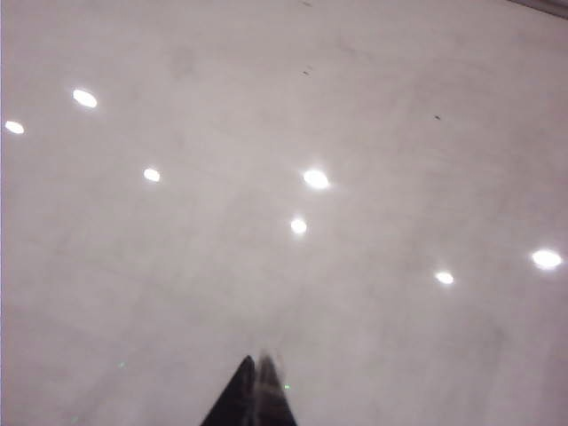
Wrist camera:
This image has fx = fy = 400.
Q1. I'd like the distance from the camera to the point at (214, 301).
a: 33.4 cm b: 13.7 cm c: 21.4 cm d: 8.8 cm
A1. a

Q2. If you measured straight from the point at (31, 82) to the point at (86, 294) with a ruler, what would you get?
a: 20.5 cm b: 10.5 cm c: 5.4 cm d: 2.8 cm
A2. a

Q3. Is it the case that the point at (256, 14) is closer to the camera than the point at (136, 319)?
a: Yes b: No
A3. b

Q4. Guess how far the point at (220, 255) is from the lens.
a: 20.2 cm b: 34.2 cm c: 11.9 cm d: 7.0 cm
A4. b

Q5. How far does the point at (31, 82) lie from the point of view of this shot?
a: 37.4 cm b: 62.7 cm
A5. a

